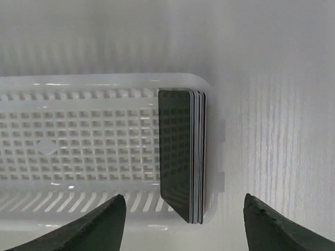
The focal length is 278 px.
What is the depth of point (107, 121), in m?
0.215
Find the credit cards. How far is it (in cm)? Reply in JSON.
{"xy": [181, 154], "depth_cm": 17.9}
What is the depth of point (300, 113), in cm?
21.0
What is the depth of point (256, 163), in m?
0.221
